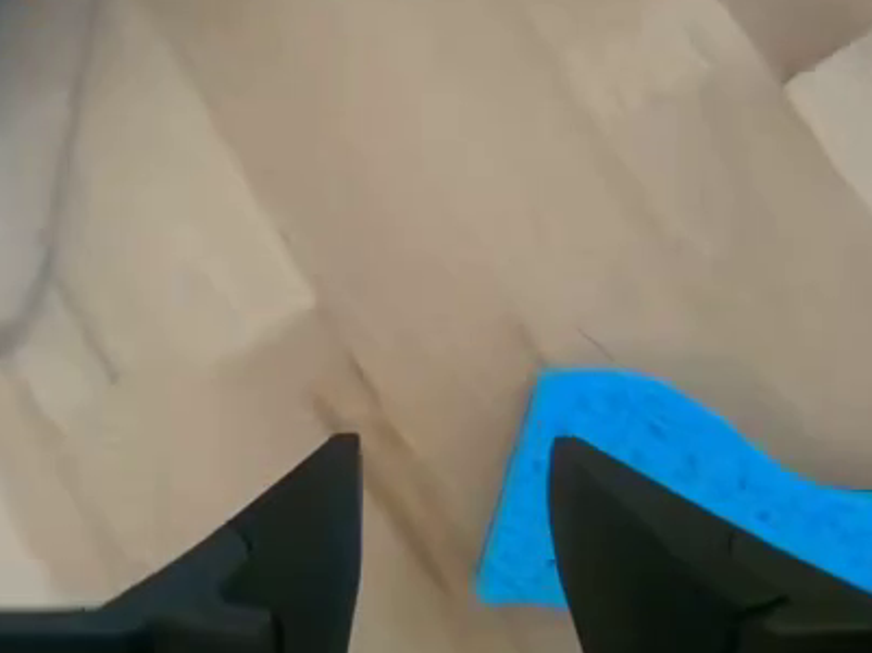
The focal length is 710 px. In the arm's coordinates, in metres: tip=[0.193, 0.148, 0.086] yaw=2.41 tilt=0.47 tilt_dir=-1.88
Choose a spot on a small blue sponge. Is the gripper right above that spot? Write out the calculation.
Small blue sponge: pixel (868, 534)
Spot straight below the gripper: (498, 445)
Offset right in the image ≈ 0.090 m
Offset up in the image ≈ -0.020 m
Image right, in the arm's axes = (cos(yaw), sin(yaw)) = (cos(2.41), sin(2.41)) = (-0.744, 0.668)
Image up, in the arm's axes = (-sin(yaw), cos(yaw)) = (-0.668, -0.744)
Move = offset right · image right + offset up · image up = 0.090 · (-0.744, 0.668) + (-0.020) · (-0.668, -0.744) = (-0.054, 0.075) m
New position = tip + move = (0.193, 0.148) + (-0.054, 0.075) = (0.139, 0.223) m
Length of the move = √((-0.054)² + 0.075²) = 0.092 m
Lined up (within 0.02 m)? 0.092 ≥ 0.02, so no
